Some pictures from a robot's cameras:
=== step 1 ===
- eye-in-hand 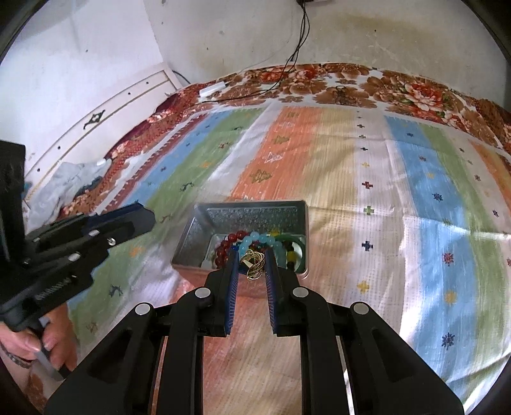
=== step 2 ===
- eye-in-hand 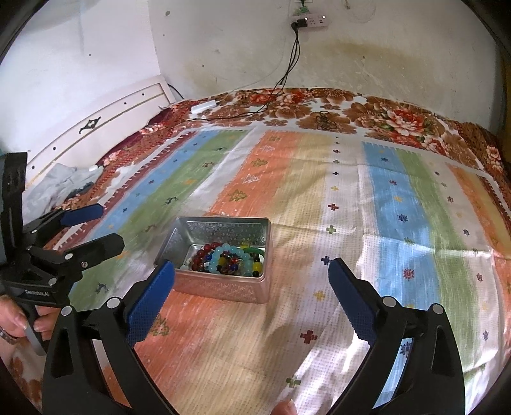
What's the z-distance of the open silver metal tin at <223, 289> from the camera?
8.5 inches

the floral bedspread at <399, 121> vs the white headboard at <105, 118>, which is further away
the white headboard

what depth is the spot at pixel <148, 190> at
18.4 inches

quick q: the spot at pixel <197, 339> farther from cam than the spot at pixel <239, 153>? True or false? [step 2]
false

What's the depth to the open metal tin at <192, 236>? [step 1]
9.3 inches

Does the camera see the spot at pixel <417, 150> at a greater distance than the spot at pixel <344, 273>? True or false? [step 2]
true

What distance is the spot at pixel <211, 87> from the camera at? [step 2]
39.4 inches

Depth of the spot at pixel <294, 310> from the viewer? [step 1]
2.8 inches

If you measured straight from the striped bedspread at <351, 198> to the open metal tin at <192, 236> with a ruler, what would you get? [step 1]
9.3 inches

